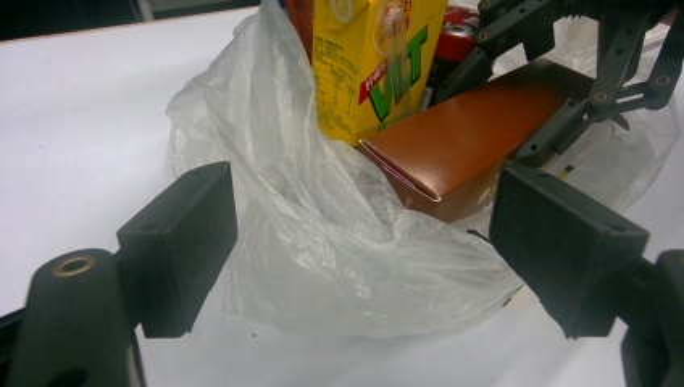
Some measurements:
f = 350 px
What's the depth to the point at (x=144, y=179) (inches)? roughly 8 inches
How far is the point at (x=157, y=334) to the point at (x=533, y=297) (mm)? roughly 176 millimeters
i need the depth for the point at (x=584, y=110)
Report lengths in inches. roughly 7 inches
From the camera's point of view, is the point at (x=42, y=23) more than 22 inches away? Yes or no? yes
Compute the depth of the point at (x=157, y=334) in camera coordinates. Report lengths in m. roughly 0.07 meters
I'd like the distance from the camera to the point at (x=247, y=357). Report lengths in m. roughly 0.15 meters
